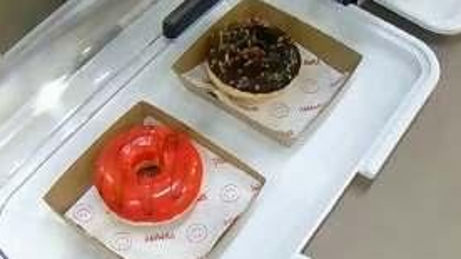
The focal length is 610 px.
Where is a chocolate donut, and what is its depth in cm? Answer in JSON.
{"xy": [253, 59], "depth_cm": 57.6}
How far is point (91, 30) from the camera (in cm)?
44.1
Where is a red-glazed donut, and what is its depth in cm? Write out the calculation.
Position in the image: (147, 167)
Endpoints: (96, 174), (202, 174)
Apparent span = 202 - 96 = 106 px
Physical span ≈ 9.0 cm
Distance from the camera = focal length · physical span / apparent span = 610 · 9.0 / 106 = 51.8 cm
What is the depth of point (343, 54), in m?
0.606
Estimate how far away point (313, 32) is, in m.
0.610
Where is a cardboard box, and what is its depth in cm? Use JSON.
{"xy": [314, 40], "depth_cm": 61.1}
